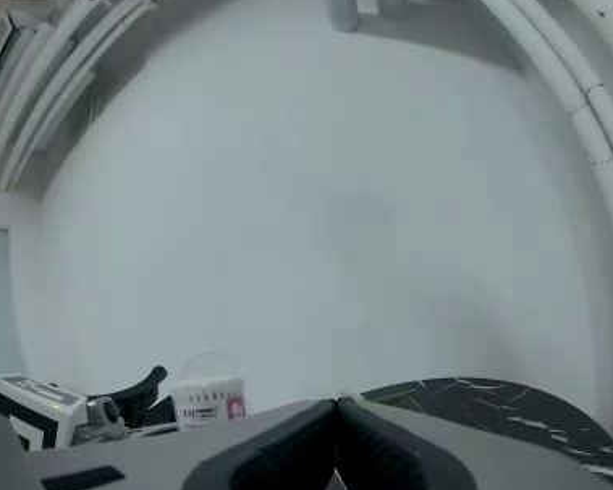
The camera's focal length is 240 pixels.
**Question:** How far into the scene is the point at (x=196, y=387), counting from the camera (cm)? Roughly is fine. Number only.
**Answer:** 14

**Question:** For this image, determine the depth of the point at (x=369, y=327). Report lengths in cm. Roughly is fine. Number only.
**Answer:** 70

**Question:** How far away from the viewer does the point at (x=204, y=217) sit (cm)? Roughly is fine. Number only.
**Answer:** 95

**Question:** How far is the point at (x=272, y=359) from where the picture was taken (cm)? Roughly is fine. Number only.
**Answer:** 80

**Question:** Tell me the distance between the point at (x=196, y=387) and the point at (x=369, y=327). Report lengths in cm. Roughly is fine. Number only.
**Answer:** 64

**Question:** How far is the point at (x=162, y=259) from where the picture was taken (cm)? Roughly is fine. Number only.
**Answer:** 101

